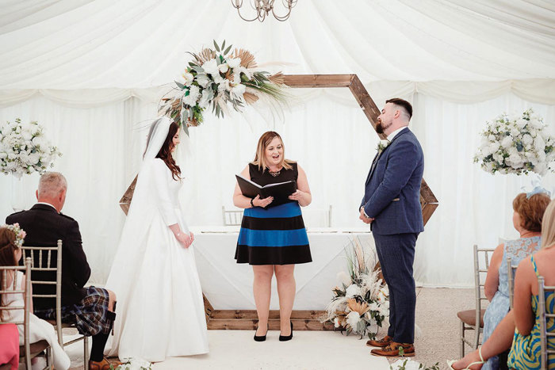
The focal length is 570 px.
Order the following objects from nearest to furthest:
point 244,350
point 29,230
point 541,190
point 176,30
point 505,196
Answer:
point 541,190 → point 29,230 → point 244,350 → point 176,30 → point 505,196

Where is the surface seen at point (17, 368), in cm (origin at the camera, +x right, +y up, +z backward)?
(-117, -82, -254)

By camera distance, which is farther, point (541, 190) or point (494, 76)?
point (494, 76)

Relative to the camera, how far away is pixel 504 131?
4.22 meters

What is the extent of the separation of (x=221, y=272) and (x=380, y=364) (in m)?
1.63

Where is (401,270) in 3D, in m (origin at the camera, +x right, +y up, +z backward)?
(0.82, -0.57, -3.74)

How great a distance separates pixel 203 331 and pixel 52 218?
132 cm

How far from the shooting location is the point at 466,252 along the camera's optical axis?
7059mm

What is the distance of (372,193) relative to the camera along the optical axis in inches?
155

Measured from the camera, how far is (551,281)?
6.91ft

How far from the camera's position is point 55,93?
722 centimetres

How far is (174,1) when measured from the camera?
4.96 meters

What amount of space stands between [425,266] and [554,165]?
1.99 meters

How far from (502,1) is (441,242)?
12.6 feet

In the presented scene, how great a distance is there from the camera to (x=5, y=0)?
379 cm

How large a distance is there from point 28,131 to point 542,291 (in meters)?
4.03

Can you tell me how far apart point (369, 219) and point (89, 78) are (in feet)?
13.3

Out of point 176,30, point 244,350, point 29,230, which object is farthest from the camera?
point 176,30

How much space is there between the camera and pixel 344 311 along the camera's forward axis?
4.45 m

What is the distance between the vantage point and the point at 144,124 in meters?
7.27

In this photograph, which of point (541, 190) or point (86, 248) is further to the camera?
point (86, 248)

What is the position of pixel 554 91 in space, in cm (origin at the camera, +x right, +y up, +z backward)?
(328, 111, -669)

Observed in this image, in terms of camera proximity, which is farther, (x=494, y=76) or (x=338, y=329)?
(x=494, y=76)
